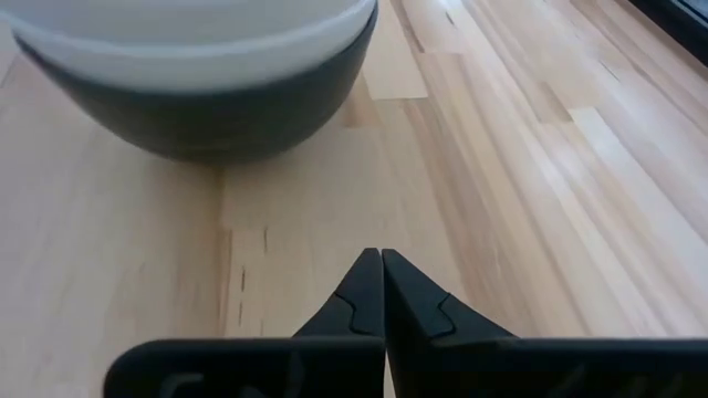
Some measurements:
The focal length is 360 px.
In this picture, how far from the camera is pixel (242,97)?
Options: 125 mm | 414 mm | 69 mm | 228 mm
125 mm
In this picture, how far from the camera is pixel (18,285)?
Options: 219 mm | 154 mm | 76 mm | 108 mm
154 mm
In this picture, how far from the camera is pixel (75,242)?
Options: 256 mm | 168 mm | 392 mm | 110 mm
168 mm
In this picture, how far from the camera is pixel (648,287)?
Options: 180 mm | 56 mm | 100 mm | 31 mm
180 mm
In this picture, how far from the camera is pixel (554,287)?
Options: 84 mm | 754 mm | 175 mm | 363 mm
175 mm
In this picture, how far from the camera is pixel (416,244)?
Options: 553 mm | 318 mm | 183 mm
183 mm
